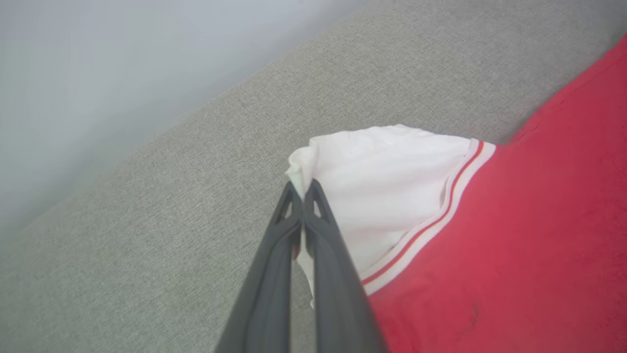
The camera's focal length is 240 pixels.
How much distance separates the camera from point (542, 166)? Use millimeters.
The depth is 188 mm.
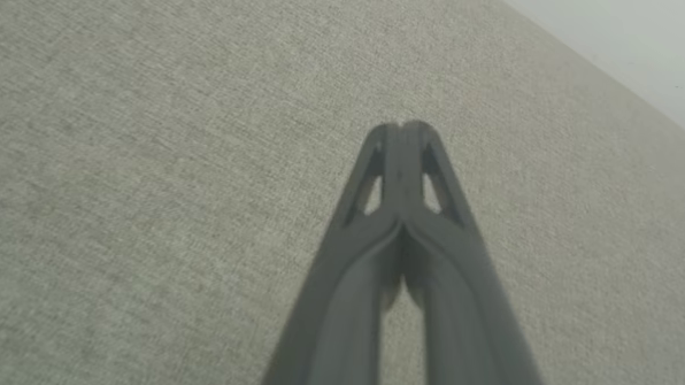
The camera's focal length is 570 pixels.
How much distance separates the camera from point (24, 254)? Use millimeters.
The depth is 178 mm.
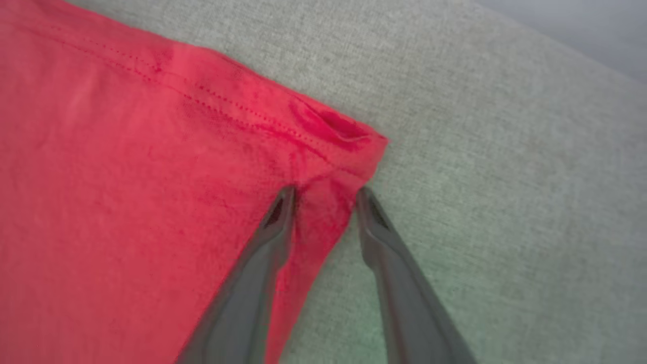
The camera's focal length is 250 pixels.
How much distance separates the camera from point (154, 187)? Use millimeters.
The depth is 125 mm.
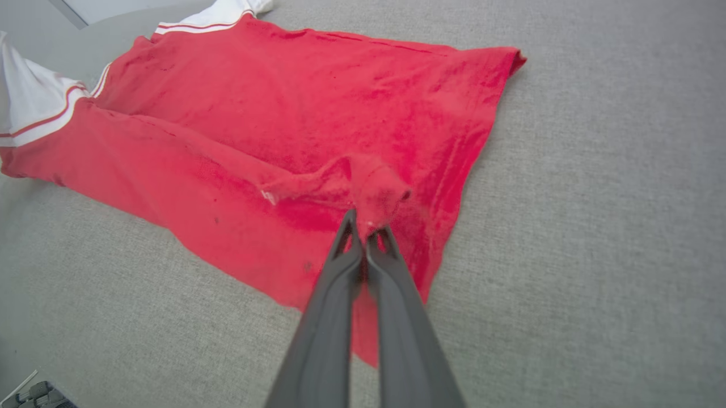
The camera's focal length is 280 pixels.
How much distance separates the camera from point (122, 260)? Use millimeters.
The depth is 209 mm.
